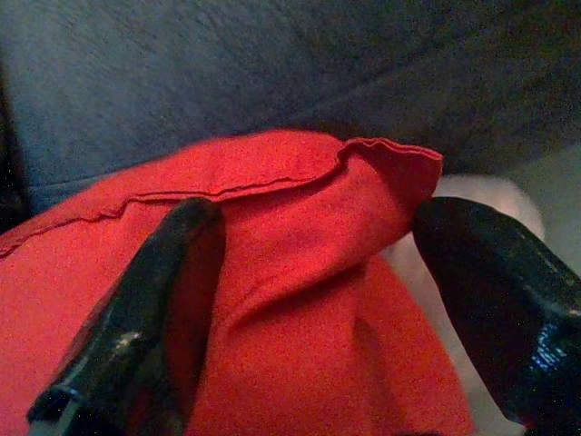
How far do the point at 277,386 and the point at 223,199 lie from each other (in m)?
0.051

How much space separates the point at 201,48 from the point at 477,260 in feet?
0.368

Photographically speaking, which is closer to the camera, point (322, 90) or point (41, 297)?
point (41, 297)

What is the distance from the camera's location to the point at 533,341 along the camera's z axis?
6.2 centimetres

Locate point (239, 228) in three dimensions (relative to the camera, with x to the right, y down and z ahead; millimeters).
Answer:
(-14, 5, 103)

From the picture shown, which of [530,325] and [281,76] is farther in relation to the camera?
[281,76]

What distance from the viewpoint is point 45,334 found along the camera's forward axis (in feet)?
0.348

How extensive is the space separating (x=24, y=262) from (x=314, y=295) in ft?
0.313

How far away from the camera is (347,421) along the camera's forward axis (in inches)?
3.50

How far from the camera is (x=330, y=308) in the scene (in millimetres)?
96

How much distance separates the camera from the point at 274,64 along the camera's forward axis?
128 millimetres

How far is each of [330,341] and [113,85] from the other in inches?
5.02

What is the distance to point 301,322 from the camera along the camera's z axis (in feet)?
0.306

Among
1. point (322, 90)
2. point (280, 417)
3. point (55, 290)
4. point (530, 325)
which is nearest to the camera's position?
point (530, 325)

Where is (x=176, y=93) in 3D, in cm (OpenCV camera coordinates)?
(-4.4, -4.5, 14.1)

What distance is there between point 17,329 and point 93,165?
3.18 inches

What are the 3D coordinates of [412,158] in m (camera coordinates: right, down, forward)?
(0.031, -0.013, 0.094)

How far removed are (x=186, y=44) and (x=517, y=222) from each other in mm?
119

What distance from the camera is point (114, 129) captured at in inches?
6.11

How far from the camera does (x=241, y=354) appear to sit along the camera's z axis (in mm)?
85

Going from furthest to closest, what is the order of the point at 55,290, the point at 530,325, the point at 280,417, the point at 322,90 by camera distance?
the point at 322,90 → the point at 55,290 → the point at 280,417 → the point at 530,325

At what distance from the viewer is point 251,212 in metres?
0.104
